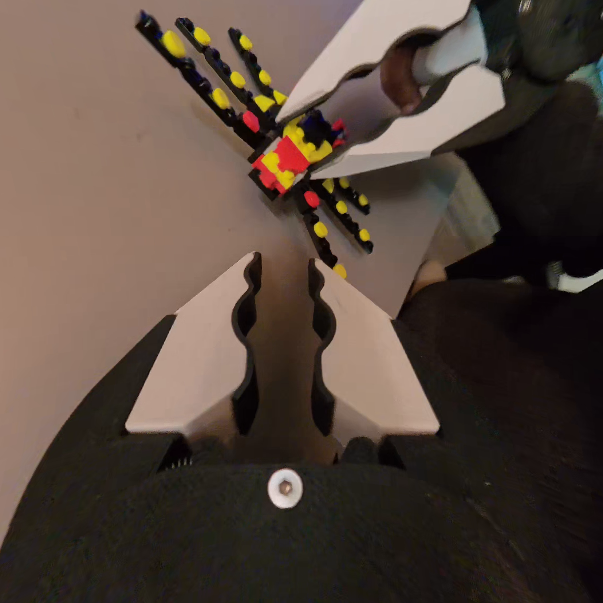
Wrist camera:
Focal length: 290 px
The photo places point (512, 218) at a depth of thirty centimetres.
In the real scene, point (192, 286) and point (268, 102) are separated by ten centimetres, point to point.
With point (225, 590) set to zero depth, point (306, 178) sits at eleven centimetres.
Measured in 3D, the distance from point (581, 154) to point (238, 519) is thirty-six centimetres.
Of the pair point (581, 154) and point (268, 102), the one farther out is point (581, 154).
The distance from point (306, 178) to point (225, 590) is fifteen centimetres.
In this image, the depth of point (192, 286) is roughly fourteen centimetres.
